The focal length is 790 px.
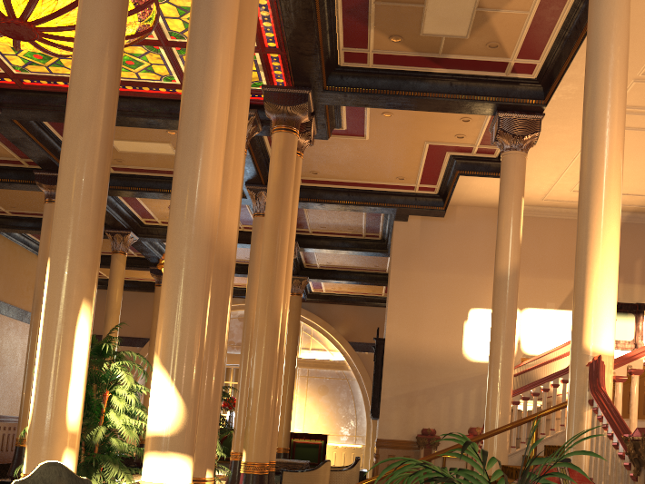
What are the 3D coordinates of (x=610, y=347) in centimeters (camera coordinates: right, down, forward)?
(233, 84, 619)

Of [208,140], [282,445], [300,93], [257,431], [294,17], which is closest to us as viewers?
[208,140]

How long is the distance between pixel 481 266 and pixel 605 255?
1016 centimetres

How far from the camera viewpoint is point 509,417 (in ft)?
33.6

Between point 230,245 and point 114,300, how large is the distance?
43.4 ft

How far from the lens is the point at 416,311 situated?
16270 millimetres

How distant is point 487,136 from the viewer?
12.8 m

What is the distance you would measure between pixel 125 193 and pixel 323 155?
456cm

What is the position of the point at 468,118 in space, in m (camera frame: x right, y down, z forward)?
(2.18, -1.83, 12.18)

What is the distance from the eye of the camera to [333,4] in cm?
947

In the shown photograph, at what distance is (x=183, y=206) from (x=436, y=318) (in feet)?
36.6

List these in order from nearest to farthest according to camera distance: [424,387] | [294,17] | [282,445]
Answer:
[294,17]
[424,387]
[282,445]

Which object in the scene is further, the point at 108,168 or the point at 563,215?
the point at 563,215

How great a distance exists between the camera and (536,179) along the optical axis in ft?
48.7

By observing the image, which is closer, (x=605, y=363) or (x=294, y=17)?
(x=605, y=363)

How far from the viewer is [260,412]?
1005 centimetres

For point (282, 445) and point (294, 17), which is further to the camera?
point (282, 445)

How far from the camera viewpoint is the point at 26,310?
23.1 metres

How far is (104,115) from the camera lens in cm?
601

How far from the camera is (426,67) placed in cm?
1078

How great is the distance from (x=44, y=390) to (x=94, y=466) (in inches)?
36.9

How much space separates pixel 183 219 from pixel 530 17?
544 centimetres

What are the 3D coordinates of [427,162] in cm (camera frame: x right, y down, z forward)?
(184, -136, 1418)
